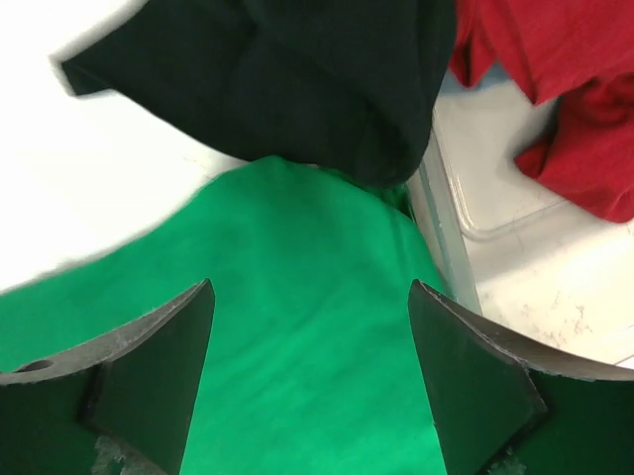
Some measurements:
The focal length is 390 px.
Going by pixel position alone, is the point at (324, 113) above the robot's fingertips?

Yes.

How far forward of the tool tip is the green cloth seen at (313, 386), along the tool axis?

Something like 0.019 metres.

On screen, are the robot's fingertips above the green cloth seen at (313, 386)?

Yes.

